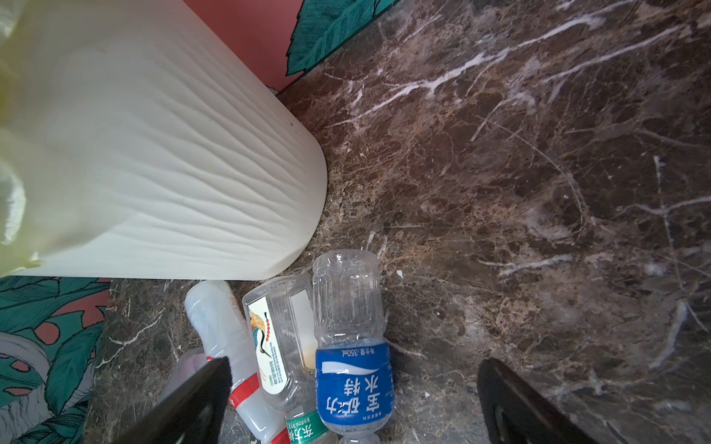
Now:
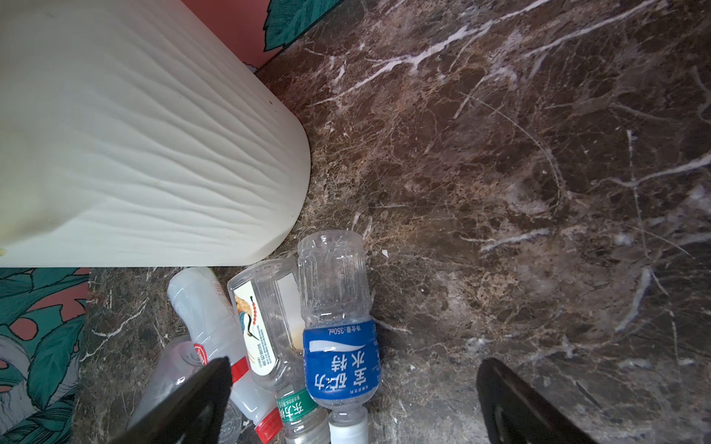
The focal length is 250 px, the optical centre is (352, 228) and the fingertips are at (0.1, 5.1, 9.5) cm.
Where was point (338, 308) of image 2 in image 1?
[352, 328]
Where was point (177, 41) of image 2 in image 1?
[209, 70]
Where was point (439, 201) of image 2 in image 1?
[456, 223]
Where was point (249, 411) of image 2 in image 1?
[257, 430]
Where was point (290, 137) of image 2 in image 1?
[308, 157]
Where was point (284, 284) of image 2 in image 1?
[298, 301]
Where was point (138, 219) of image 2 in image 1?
[163, 233]
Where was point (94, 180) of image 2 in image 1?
[128, 197]
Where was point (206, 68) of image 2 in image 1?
[233, 93]
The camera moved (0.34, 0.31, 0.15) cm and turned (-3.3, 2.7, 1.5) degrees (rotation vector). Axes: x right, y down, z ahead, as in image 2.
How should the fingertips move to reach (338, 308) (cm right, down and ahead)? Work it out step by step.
In image 1: (352, 328)
Lens distortion: small
With the camera's turn undone = (352, 328) rotated by (3.3, -2.7, -1.5) degrees = (343, 312)
Shift in x = 343 - 338 = 5 px, too small to triangulate
Depth by eye ~ 19.5 cm
Right of the camera ~ -1.1 cm
Down from the camera ~ 5.8 cm
Offset = (right, down, depth) - fingertips = (-1.1, 5.8, 19.5) - (0.1, 5.1, 9.5) = (-1.2, 0.7, 10.0) cm
Between the fingers? no
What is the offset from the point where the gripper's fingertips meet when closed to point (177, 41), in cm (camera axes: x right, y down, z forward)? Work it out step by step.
In image 1: (209, 70)
Lens distortion: small
With the camera's turn undone = (209, 70) rotated by (3.3, -2.7, -1.5) degrees = (182, 48)
Shift in y = 48 - 41 = 7 px, too small to triangulate
Depth by eye ~ 17.2 cm
Right of the camera ~ -12.1 cm
Down from the camera ~ -12.0 cm
Offset = (right, down, depth) - fingertips = (-12.1, -12.0, 17.2) - (0.1, 5.1, 9.5) = (-12.2, -17.1, 7.7) cm
Between the fingers? no
